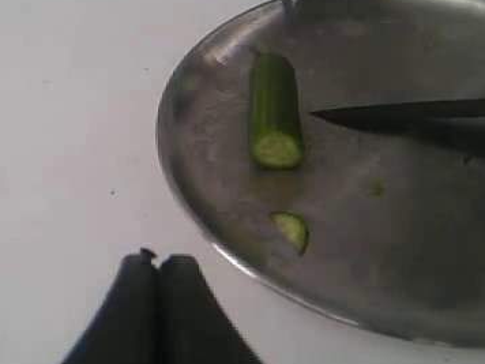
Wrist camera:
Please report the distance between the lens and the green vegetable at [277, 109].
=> It's roughly 33.5cm from the lens.
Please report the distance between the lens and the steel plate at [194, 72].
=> It's roughly 39.1cm from the lens.
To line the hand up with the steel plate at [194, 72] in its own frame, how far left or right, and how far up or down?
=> To center the steel plate at [194, 72] on the tool axis, the gripper moves 2.5cm to the right and 3.7cm down.
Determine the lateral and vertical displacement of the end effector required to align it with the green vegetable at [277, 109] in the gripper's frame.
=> Move the gripper 6.2cm to the right and 3.8cm down.
